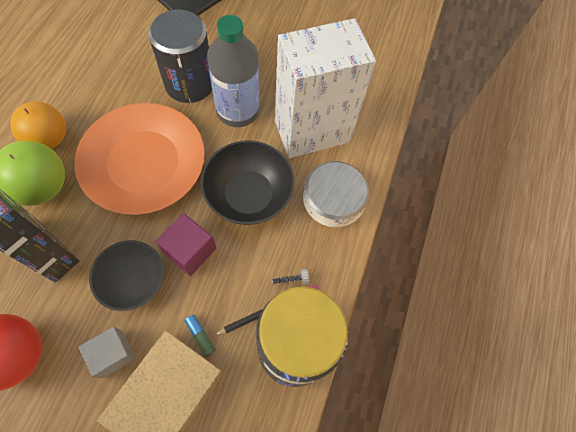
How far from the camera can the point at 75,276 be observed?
56.9cm

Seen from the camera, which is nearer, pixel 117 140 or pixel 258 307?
pixel 258 307

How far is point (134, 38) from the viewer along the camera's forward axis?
0.72 m

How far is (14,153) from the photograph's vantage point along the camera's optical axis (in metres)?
0.55

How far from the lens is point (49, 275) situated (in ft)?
1.78

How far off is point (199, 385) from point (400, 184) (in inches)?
49.07

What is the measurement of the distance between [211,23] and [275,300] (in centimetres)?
50.9

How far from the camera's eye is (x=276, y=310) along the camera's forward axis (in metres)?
0.42

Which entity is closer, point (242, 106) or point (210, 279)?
point (210, 279)

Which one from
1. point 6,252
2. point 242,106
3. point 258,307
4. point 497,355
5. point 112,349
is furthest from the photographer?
point 497,355

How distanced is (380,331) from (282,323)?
1.06 metres

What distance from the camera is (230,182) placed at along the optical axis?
0.62m

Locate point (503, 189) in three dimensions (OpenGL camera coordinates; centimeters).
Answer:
(45.1, 5.6, -95.9)

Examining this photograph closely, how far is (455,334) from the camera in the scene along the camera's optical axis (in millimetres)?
948

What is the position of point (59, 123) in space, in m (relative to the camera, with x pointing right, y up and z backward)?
(-0.302, 0.122, -0.606)

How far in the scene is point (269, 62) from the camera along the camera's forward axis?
71.1cm

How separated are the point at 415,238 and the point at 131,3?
3.662 ft
